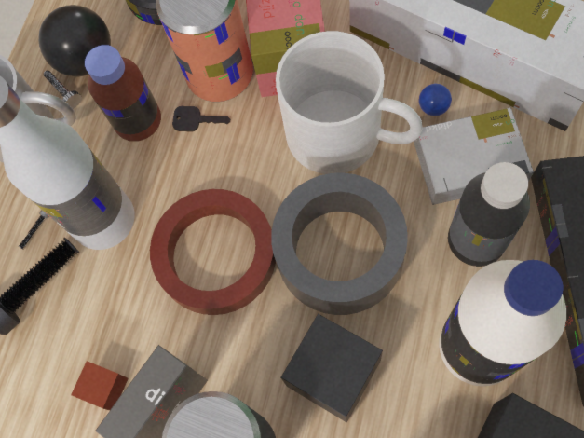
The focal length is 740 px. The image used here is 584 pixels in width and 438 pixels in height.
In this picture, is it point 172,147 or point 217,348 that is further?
point 172,147

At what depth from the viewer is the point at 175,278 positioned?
0.623 m

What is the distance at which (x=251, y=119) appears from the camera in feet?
2.278

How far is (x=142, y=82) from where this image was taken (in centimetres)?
63.8

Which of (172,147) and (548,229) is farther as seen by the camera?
(172,147)

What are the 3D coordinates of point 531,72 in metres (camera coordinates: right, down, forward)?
(0.197, -0.121, 0.617)

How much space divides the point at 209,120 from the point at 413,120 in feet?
0.655

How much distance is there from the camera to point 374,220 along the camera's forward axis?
633 millimetres

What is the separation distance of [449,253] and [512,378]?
4.45 inches

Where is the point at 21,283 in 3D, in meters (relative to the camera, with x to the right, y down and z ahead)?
(-0.231, 0.055, 0.630)

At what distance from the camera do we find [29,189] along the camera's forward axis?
53.0cm

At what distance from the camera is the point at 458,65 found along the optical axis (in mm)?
666

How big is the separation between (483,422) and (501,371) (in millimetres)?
90

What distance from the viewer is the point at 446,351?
1.895ft

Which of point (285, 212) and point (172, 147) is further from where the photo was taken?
point (172, 147)

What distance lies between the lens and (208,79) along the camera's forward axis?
660 mm

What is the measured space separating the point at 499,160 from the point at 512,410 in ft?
0.705
